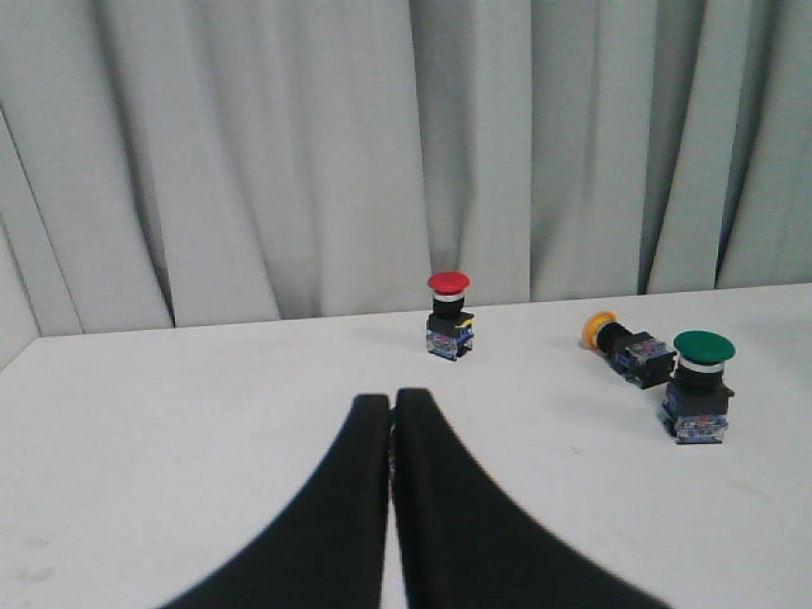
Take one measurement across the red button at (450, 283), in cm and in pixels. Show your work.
Actual size ~ 3.8 cm
Edge pixels: (428, 283), (470, 283)
Size in pixels = 470 - 428 = 42 px
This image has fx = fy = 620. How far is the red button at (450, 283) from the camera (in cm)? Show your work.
Distance = focal length * actual size / size in pixels = 620 * 3.8 / 42 = 56.1 cm
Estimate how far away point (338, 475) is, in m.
0.09
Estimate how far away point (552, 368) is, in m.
0.56
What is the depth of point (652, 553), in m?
0.36
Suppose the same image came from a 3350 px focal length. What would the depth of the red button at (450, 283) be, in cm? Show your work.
Distance = focal length * actual size / size in pixels = 3350 * 3.8 / 42 = 303.1 cm
